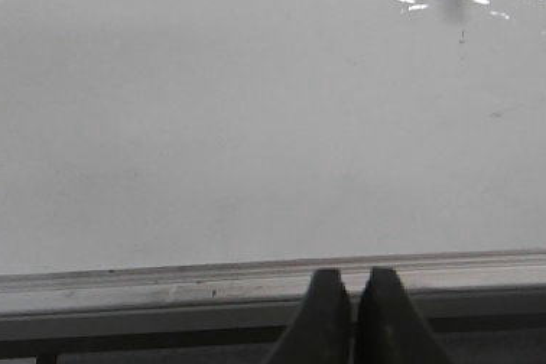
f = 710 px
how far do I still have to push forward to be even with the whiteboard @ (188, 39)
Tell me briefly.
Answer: Along the gripper's pointing direction, the whiteboard @ (188, 39) lies ahead of the fingertips by 21.8 cm.
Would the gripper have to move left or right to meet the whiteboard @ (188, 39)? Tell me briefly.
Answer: The lateral correction needed for the whiteboard @ (188, 39) is to the left.
